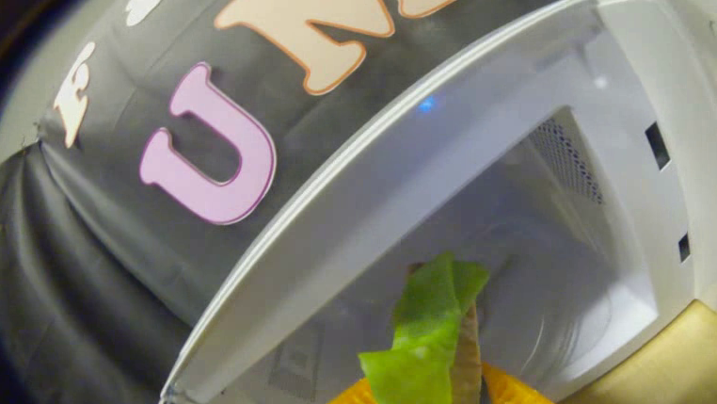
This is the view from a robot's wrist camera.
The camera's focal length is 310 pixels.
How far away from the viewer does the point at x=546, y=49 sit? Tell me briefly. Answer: About 6.6 cm from the camera.
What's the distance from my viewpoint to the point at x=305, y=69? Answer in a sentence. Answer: It's roughly 45.2 cm from the lens.
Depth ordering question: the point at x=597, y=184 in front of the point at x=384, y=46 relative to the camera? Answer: Yes
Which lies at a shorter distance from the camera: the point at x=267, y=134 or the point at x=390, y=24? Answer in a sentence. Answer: The point at x=390, y=24 is nearer the lens.
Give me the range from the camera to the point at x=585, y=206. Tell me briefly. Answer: About 13.3 cm from the camera.
